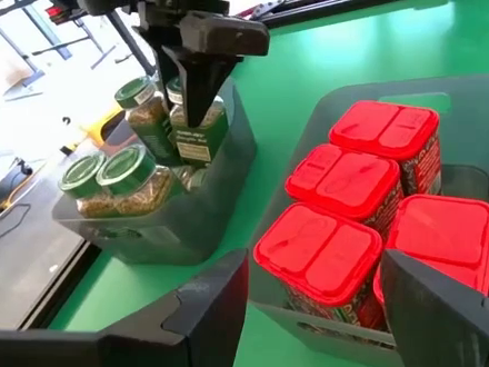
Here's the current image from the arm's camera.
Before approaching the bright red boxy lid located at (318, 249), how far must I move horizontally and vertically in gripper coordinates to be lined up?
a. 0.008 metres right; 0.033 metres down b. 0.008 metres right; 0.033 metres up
a.

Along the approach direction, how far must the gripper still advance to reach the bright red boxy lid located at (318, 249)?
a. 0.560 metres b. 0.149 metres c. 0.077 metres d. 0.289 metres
c.

